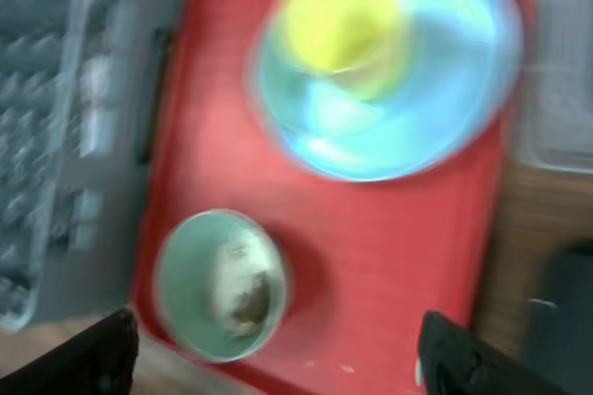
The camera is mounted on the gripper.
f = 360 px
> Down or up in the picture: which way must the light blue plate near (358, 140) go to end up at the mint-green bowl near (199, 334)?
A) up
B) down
B
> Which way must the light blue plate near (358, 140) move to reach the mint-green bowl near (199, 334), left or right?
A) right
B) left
B
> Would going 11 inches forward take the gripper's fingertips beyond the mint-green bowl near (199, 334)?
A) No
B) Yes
B
